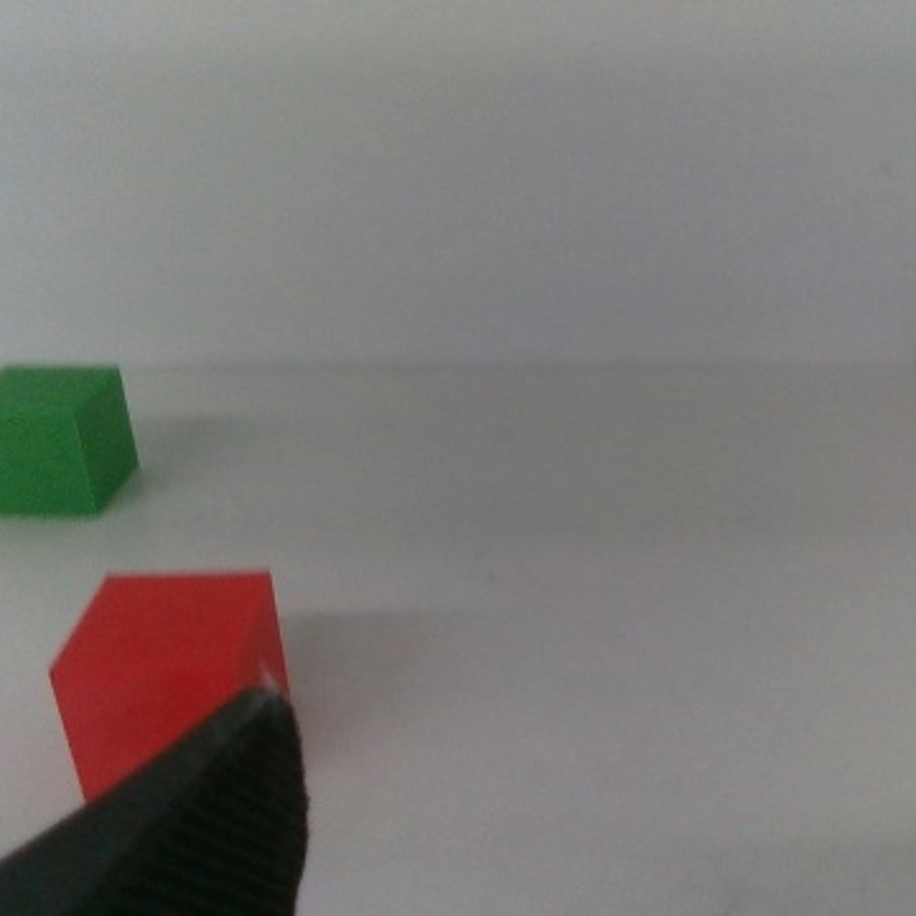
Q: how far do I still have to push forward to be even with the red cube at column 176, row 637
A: That'd be 7.7in.
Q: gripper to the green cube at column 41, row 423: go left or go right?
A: That's left.
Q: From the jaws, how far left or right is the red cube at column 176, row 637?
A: I'd say 5.1in to the left.
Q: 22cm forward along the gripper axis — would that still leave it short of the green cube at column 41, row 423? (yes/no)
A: Yes
